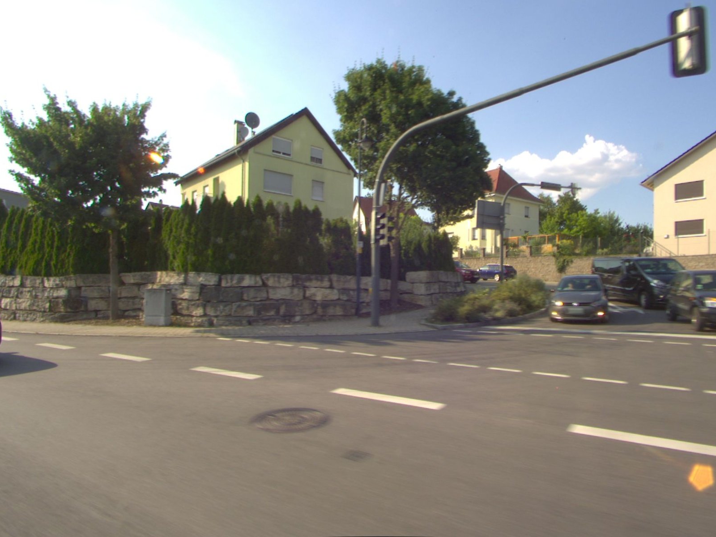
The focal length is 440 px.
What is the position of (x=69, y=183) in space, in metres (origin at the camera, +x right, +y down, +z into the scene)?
(-8.86, -2.52, 14.00)

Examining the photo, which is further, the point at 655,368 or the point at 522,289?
the point at 522,289

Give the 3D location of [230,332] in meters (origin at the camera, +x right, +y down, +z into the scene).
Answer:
(-3.48, 1.70, 12.19)

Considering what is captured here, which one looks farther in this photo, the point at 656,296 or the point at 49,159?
the point at 656,296

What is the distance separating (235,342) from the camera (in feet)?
35.1

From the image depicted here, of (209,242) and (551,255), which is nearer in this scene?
(209,242)

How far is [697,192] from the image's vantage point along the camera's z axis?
32090 millimetres

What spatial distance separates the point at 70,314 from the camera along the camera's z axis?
55.1 ft

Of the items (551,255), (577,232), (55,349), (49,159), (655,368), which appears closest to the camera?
(655,368)

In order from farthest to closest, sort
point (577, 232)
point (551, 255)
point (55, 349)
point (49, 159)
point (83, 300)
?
point (577, 232) > point (551, 255) > point (83, 300) > point (49, 159) > point (55, 349)

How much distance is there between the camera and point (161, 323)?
14.5 meters

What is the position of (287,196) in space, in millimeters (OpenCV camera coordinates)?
(-5117, -5121, 32771)

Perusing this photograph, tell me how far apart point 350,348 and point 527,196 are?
156ft

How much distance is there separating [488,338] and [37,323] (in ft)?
51.6

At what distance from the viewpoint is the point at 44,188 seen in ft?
47.5

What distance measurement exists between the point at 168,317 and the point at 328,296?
5230 millimetres

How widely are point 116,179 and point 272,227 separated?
5.34 meters

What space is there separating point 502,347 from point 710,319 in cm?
560

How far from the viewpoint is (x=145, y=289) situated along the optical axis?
677 inches

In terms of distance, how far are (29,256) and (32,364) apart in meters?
13.6

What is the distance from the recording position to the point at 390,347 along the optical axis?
957 centimetres

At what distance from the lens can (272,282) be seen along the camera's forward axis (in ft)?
49.0

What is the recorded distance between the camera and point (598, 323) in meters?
13.2
